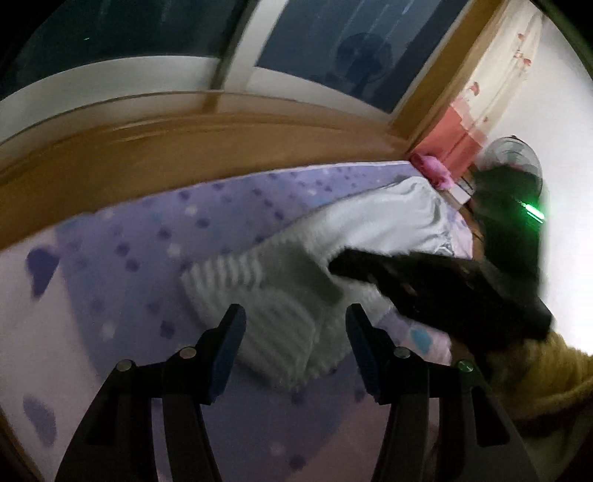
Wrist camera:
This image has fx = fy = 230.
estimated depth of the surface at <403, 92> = 58.8 cm.
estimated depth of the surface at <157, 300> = 13.0 cm.
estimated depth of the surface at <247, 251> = 18.5 cm.
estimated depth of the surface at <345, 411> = 14.7 cm.
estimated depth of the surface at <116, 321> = 10.7 cm.
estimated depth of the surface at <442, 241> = 41.0 cm.
